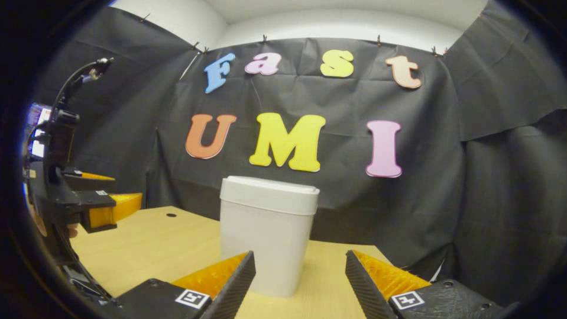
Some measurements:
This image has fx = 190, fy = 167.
Which one is closer up, the desk at (159, 248) or the bin at (269, 234)?
the bin
From pixel (210, 292), how far is the bin at (269, 234)? Measure in cm.
~26.5 cm
Where along the depth axis is pixel (210, 292), counting from the camera? Measure in cm.
~7.7 cm
Which has more distance from the camera: pixel (196, 187) or pixel (299, 225)?
pixel (196, 187)
Guess how far pixel (456, 212) is from the lens. Measure in cm.
~57.5 cm
Quick one: depth of pixel (194, 118)? Measure in cm.
~108.3 cm
Give the depth of pixel (177, 144) relative to the camera. Measure in cm.
~105.3 cm
does pixel (259, 213) exceed 20 cm in distance from the camera
yes
